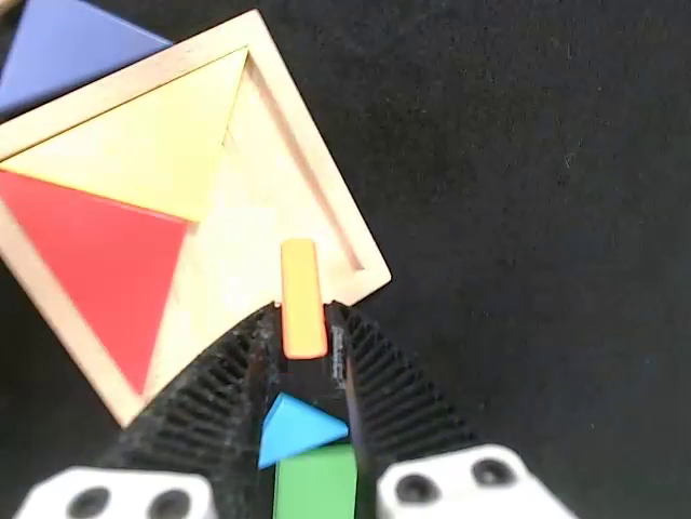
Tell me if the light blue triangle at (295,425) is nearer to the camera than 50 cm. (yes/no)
yes
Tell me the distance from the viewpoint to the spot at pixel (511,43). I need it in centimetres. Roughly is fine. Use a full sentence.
Seen from the camera, the spot at pixel (511,43) lies at a depth of 23 cm.
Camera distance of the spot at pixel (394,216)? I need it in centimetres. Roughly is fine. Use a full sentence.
The camera's distance to the spot at pixel (394,216) comes out to 22 cm.
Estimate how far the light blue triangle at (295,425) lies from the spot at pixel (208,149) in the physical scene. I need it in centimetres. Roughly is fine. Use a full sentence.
In the real scene, the spot at pixel (208,149) and the light blue triangle at (295,425) are separated by 12 cm, point to point.
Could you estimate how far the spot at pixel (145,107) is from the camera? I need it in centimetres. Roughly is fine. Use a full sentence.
In camera coordinates, the spot at pixel (145,107) has a depth of 18 cm.
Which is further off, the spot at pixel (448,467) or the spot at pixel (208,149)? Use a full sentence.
Comparing how far the spot at pixel (448,467) and the spot at pixel (208,149) are from the camera, the farther is the spot at pixel (208,149).
